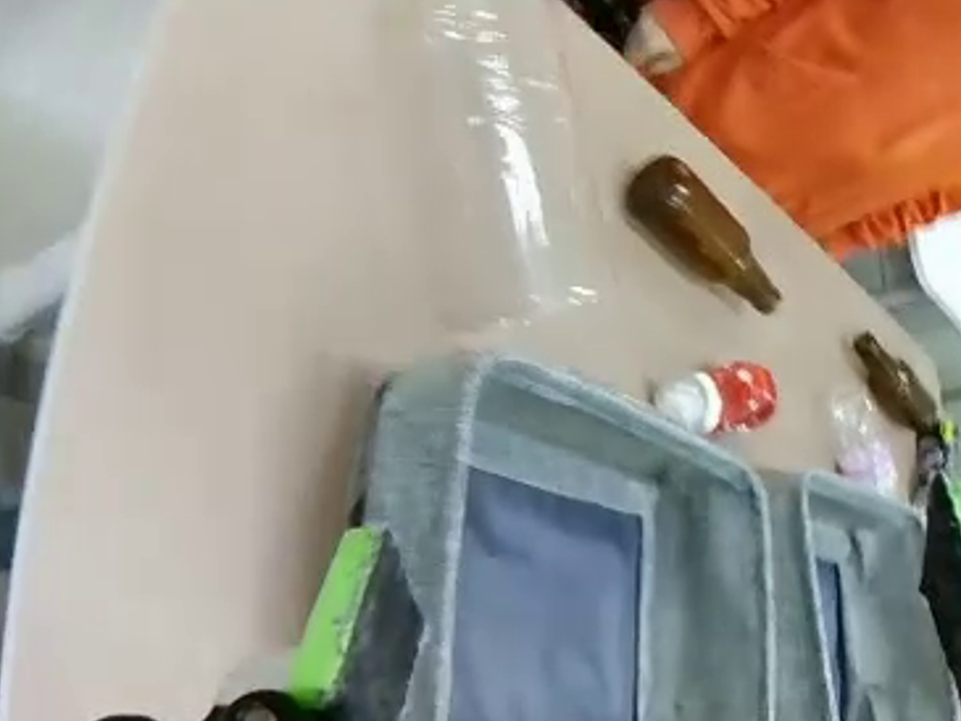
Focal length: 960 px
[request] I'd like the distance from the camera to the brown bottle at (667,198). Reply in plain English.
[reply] The camera is 28.0 in from the brown bottle at (667,198).
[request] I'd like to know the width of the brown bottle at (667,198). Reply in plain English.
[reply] About 2.1 in across.
